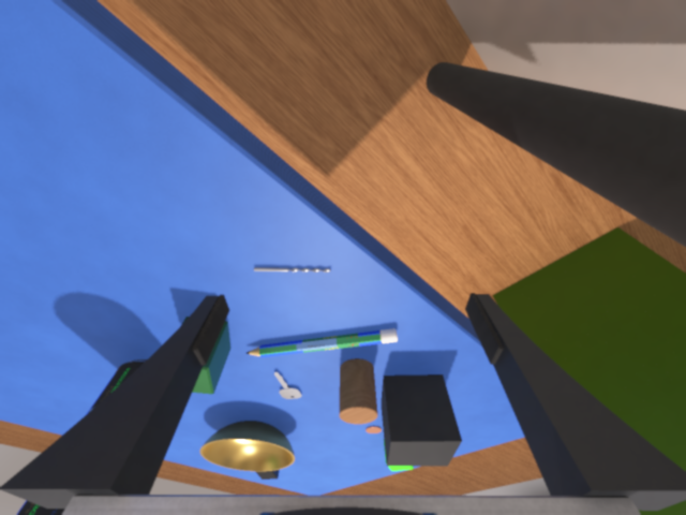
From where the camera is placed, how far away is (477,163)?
103.7 centimetres

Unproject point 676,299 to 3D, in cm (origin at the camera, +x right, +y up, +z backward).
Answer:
(112.9, -14.3, -93.7)

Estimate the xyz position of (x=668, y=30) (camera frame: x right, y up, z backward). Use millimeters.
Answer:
(363, 253, -309)

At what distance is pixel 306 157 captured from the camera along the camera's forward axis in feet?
3.368

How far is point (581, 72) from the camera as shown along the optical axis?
486mm

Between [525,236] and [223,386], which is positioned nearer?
[223,386]

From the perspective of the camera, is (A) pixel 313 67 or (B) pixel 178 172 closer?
(B) pixel 178 172

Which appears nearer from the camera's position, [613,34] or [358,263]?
[358,263]

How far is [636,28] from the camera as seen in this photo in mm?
340

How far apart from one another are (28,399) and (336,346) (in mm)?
387

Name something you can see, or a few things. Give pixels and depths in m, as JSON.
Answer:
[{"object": "key", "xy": [286, 388], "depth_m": 0.300}, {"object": "bowl", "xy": [248, 450], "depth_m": 0.389}, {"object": "coin", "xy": [373, 429], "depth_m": 0.368}, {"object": "block", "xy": [418, 421], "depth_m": 0.252}, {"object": "cylinder", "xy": [357, 392], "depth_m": 0.243}, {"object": "pencil", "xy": [326, 343], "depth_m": 0.241}]

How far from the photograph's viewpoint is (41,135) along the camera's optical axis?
14.5 centimetres

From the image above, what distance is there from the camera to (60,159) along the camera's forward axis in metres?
0.153

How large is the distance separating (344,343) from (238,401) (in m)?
0.181

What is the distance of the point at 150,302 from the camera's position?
0.223 m

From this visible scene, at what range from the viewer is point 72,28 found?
11.8cm

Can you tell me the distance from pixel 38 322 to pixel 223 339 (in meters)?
0.166
